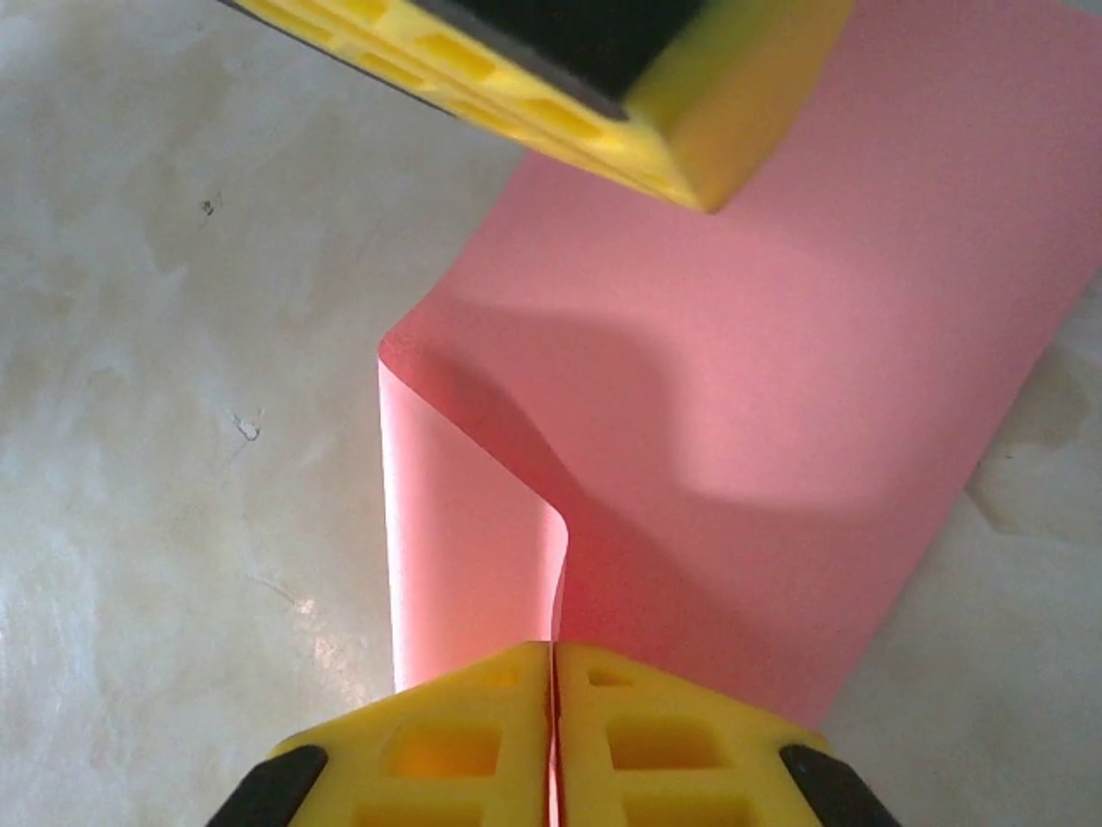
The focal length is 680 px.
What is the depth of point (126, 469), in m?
0.14
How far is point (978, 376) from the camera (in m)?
0.11
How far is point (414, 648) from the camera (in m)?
0.12
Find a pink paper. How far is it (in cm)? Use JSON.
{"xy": [751, 397], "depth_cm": 11.2}
